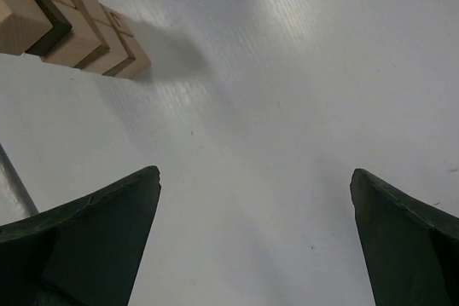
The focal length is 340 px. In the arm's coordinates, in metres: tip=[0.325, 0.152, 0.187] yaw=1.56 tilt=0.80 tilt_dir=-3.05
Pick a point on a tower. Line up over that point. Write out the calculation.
Tower: pixel (59, 16)
Going straight down, the gripper lands at: (281, 138)
Offset right in the picture ≈ -0.130 m
Offset up in the picture ≈ 0.086 m
Picture right, in the arm's axes = (cos(yaw), sin(yaw)) = (cos(1.56), sin(1.56)) = (0.011, 1.000)
Picture up, in the arm's axes = (-sin(yaw), cos(yaw)) = (-1.000, 0.011)
Move = offset right × picture right + offset up × picture up = -0.130 × (0.011, 1.000) + 0.086 × (-1.000, 0.011) = (-0.087, -0.129) m
Target = tip + move = (0.325, 0.152) + (-0.087, -0.129) = (0.238, 0.023) m
Distance to move = √((-0.087)² + (-0.129)²) = 0.156 m
Lined up before moving (within 0.02 m)? 0.156 ≥ 0.02, so no
